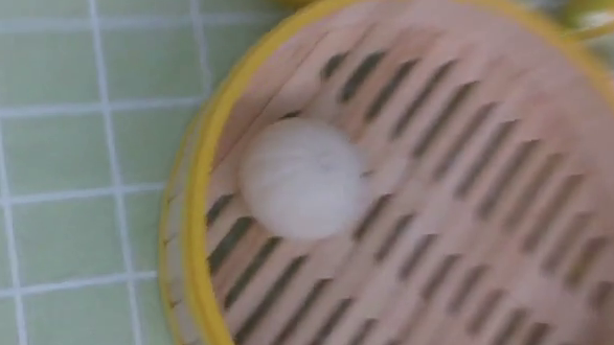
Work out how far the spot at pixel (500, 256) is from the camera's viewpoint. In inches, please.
About 18.2 in.
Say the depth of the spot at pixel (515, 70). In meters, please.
About 0.475 m.
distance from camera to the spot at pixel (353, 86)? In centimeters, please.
About 47.0 cm.
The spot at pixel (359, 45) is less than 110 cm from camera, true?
Yep.
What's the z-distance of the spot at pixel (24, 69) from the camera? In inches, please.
About 17.2 in.
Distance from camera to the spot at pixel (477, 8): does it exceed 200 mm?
Yep.
